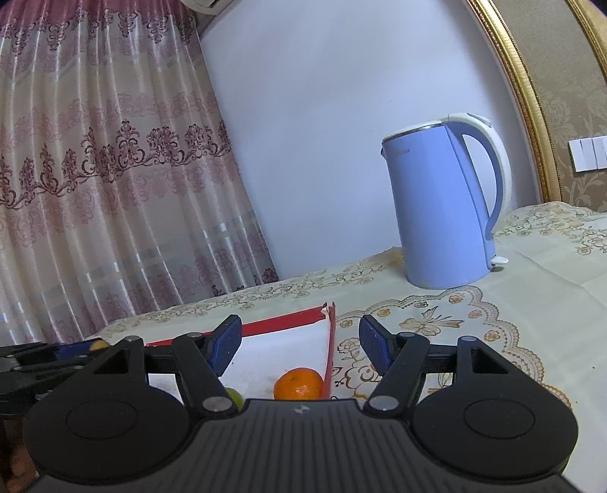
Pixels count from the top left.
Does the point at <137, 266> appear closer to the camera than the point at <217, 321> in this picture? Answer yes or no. No
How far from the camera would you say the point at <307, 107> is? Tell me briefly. 104.3 centimeters.
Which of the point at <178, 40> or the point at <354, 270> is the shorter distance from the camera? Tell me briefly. The point at <354, 270> is nearer the lens.
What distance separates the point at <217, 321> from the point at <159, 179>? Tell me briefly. Best guess: 80.4 centimeters.
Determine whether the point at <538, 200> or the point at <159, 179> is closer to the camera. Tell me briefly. The nearer one is the point at <538, 200>.
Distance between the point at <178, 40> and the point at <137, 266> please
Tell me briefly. Just about 124.5 centimeters.
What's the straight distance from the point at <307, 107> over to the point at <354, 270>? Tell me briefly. My estimate is 78.7 centimeters.
